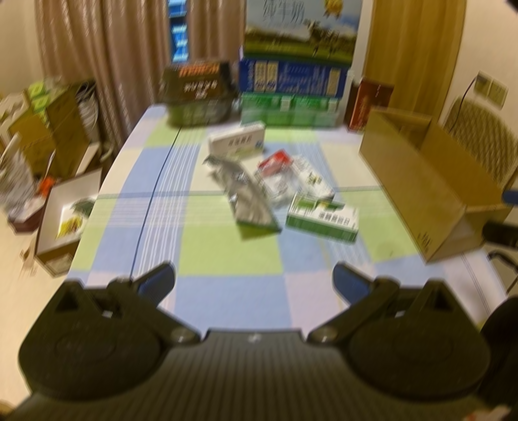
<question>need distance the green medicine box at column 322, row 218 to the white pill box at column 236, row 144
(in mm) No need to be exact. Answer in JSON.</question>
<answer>{"estimate_mm": 232}</answer>
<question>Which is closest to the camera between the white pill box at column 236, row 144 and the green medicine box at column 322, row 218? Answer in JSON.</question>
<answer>{"estimate": "green medicine box"}</answer>
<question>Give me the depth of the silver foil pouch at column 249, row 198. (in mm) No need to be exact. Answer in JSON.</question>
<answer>{"estimate_mm": 373}</answer>
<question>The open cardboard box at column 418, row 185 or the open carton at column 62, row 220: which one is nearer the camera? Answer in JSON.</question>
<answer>{"estimate": "open cardboard box"}</answer>
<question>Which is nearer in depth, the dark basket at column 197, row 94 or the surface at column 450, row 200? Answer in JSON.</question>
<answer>{"estimate": "surface at column 450, row 200"}</answer>
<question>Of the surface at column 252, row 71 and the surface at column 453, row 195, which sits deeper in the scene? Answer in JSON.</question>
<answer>{"estimate": "surface at column 252, row 71"}</answer>
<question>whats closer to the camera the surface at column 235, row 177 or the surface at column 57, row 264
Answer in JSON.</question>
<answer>{"estimate": "surface at column 235, row 177"}</answer>
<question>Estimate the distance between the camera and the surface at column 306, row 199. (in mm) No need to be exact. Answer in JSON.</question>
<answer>{"estimate_mm": 399}</answer>
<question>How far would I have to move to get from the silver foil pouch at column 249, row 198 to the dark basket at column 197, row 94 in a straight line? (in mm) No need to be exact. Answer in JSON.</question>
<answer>{"estimate_mm": 339}</answer>
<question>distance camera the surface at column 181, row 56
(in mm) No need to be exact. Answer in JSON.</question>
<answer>{"estimate_mm": 1315}</answer>
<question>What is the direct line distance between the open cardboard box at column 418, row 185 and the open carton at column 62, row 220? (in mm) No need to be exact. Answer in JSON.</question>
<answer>{"estimate_mm": 1059}</answer>
